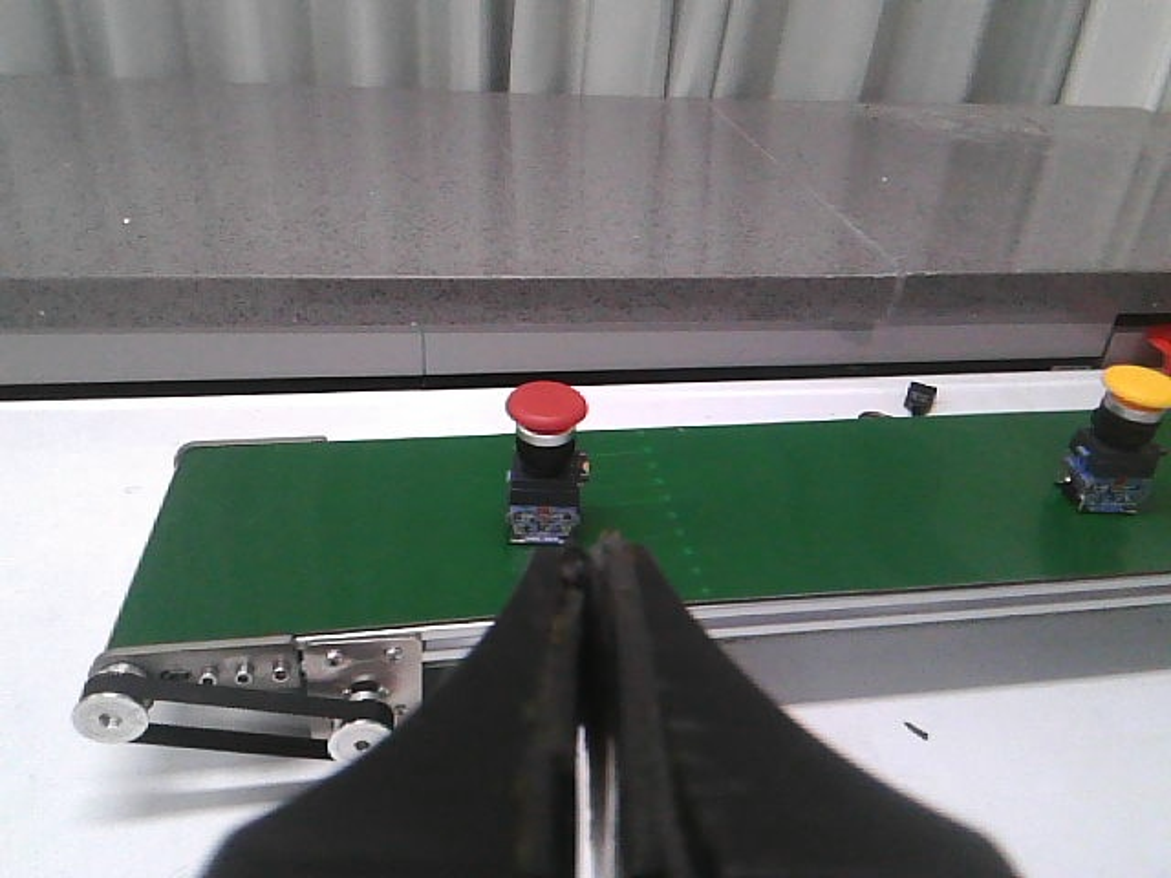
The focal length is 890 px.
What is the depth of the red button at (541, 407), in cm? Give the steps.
Actual size ~ 3.7 cm
Edge pixels: (507, 407), (586, 407)
Apparent size = 586 - 507 = 79 px
Depth = focal length * actual size / apparent size = 890 * 3.7 / 79 = 41.7 cm
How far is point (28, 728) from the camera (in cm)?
41.4
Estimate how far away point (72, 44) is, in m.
1.113
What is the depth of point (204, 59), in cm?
113.7
